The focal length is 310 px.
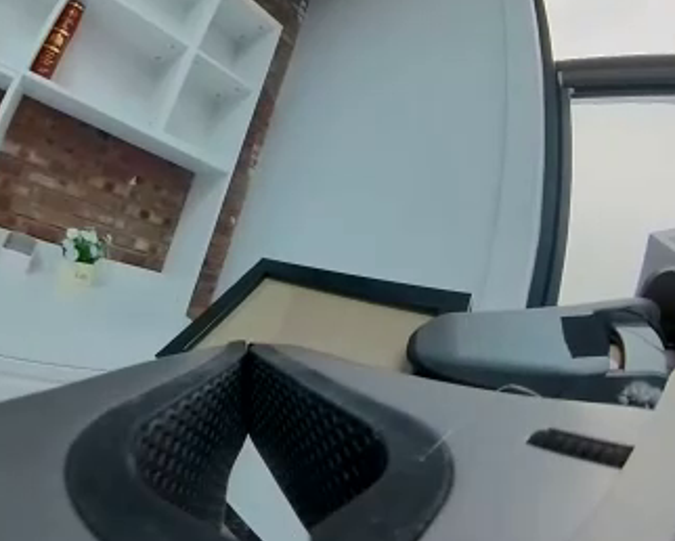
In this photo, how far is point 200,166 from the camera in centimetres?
102.0

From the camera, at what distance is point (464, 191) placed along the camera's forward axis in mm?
944

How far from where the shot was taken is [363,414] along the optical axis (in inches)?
3.06

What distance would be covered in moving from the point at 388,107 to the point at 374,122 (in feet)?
0.257

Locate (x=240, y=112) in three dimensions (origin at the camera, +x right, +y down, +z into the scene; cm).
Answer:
(-33.4, -57.0, 101.2)

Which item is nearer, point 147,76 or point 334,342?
point 334,342

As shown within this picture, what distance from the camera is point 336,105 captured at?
1255 millimetres

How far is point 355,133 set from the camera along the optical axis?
118.5 centimetres

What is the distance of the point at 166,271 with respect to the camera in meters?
1.117

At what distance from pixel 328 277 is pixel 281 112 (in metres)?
1.473

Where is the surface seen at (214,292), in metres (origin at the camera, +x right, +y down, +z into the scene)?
(-0.568, 0.120, 1.443)

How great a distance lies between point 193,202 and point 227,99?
44.4cm

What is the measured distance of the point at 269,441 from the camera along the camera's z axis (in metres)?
0.106

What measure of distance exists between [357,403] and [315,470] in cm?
2.8

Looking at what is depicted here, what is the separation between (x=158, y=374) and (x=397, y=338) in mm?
119

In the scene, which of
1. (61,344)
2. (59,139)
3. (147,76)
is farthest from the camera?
(147,76)

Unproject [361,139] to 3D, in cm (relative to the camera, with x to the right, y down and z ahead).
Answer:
(10.8, -49.0, 116.5)

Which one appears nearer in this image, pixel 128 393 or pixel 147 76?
pixel 128 393

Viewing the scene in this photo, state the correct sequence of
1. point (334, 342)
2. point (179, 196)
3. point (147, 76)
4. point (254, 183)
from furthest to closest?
point (254, 183)
point (179, 196)
point (147, 76)
point (334, 342)

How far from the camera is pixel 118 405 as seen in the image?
6.5cm

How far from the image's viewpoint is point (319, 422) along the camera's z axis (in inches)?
3.41

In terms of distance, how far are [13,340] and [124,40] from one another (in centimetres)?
100.0

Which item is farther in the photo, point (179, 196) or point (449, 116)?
point (179, 196)
